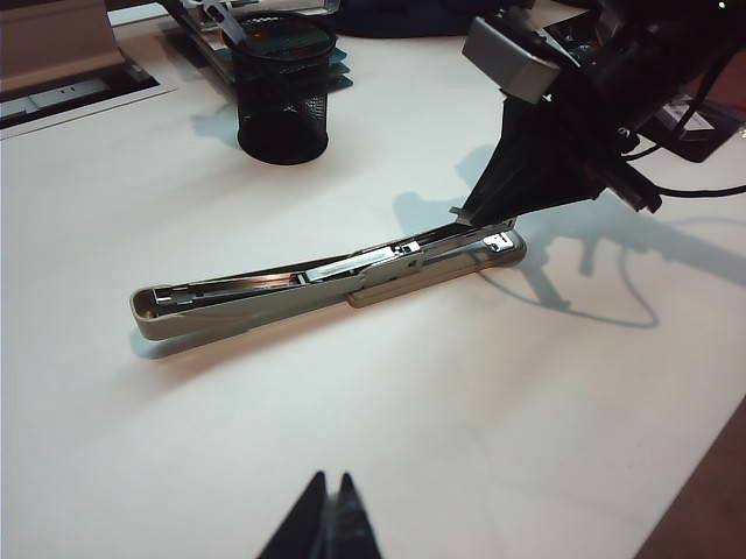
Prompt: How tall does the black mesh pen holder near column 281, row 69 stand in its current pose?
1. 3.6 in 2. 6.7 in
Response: 1

